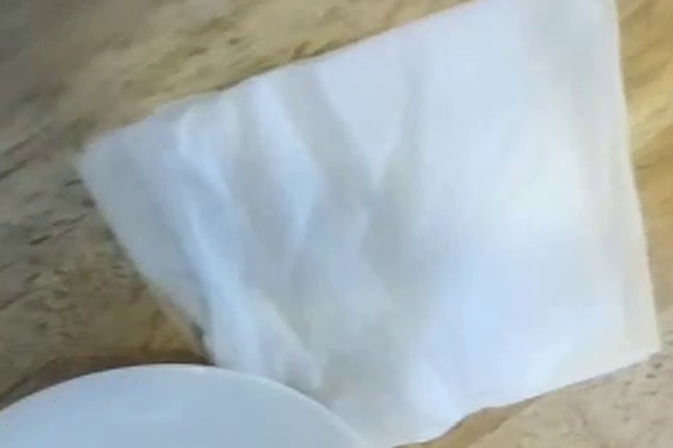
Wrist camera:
- the white napkin at column 371, row 211 breadth: 15.5 cm
